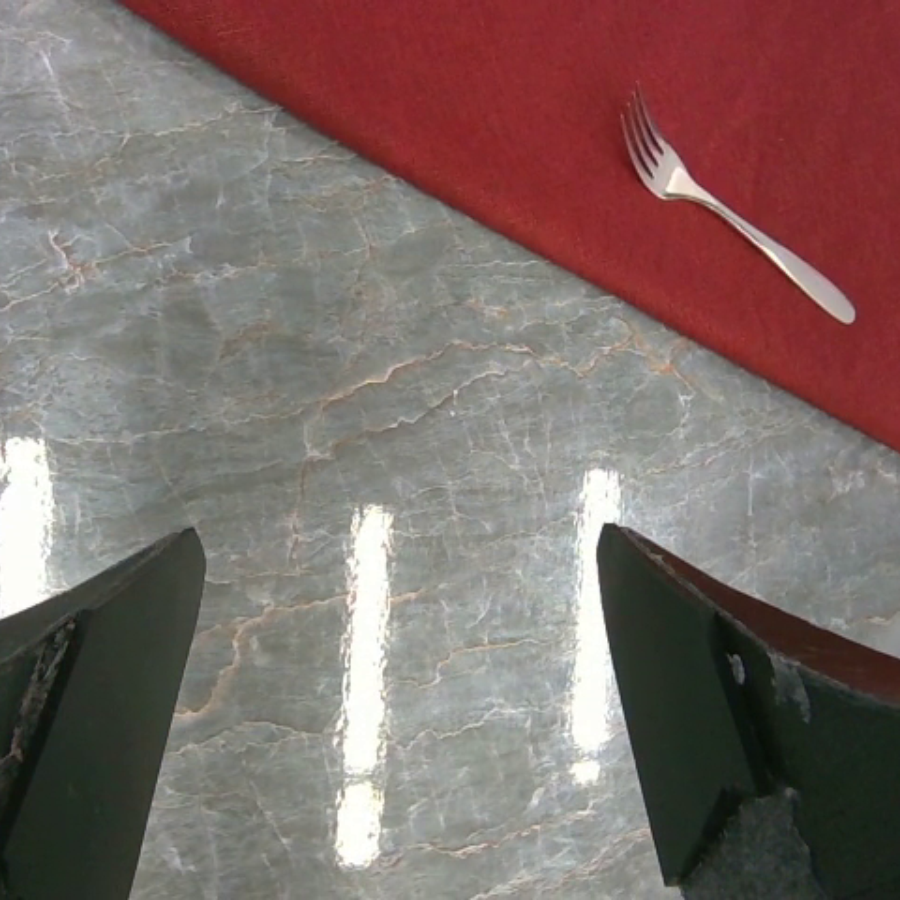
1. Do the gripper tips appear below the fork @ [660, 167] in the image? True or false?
true
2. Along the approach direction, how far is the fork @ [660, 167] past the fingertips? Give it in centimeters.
25.4 cm
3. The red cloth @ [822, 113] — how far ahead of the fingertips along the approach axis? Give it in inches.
12.5 in
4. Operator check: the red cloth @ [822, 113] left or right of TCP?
right
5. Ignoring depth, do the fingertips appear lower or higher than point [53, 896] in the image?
higher
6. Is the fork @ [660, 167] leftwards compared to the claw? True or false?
false
